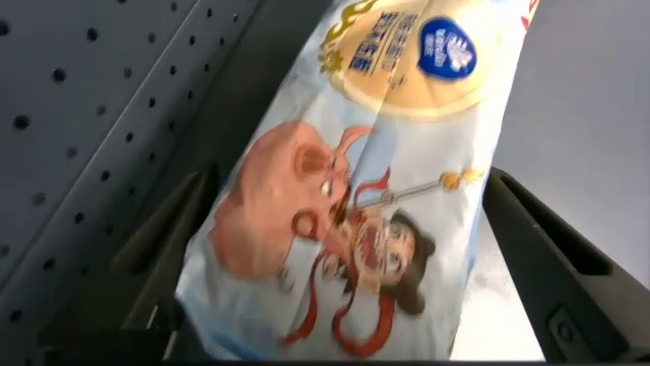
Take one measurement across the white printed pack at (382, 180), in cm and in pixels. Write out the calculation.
Actual span ≈ 7.2 cm
Edges: (247, 147), (480, 204)
Span in the image = sqrt((480 - 247)^2 + (204 - 147)^2) = 240 px
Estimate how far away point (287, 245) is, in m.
0.091
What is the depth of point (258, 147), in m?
0.107
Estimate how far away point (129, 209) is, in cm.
20.4
